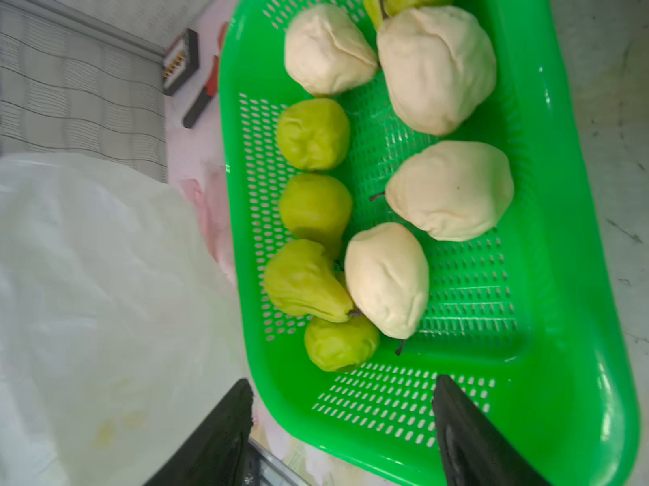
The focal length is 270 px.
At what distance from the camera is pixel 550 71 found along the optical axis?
0.11m

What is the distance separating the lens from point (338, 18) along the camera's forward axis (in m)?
0.23

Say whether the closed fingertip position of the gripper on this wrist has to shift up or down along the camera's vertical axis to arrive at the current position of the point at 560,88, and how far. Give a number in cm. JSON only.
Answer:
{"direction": "up", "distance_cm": 10.7}

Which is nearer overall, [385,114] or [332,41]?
[332,41]

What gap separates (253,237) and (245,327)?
3.24 inches

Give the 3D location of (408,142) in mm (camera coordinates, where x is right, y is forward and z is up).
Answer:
(78, 247, 88)

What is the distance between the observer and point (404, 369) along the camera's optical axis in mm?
242

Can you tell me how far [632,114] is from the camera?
0.15m

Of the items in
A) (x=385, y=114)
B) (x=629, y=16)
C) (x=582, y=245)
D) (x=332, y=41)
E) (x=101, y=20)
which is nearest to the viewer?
(x=582, y=245)

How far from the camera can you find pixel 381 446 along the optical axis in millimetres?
178

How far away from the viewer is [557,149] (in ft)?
0.35

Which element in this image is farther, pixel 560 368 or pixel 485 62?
pixel 485 62

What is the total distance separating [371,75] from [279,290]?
203 mm

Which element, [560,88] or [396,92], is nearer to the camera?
[560,88]

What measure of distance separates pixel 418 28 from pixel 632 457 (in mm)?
222

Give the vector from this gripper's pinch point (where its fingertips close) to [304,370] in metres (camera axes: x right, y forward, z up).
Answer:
(-0.025, 0.174, -0.067)

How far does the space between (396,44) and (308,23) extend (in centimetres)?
10.0

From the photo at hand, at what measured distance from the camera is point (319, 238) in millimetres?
262

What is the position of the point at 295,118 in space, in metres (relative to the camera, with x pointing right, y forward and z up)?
(-0.025, 0.250, 0.107)

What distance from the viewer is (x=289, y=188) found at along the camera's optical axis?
26.6 centimetres

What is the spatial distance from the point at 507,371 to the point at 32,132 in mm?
827

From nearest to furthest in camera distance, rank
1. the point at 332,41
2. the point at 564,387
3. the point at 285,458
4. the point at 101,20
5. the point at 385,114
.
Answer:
the point at 564,387 < the point at 332,41 < the point at 385,114 < the point at 285,458 < the point at 101,20

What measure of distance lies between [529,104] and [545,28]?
0.03m

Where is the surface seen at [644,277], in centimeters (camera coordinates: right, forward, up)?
(19.2, 15.3, -1.9)

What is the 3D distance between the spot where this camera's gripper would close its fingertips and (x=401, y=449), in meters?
0.11

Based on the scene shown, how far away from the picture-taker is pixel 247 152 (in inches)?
11.34

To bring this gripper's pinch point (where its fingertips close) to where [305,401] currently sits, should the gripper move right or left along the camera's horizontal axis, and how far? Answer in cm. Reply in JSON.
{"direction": "left", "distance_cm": 2.2}
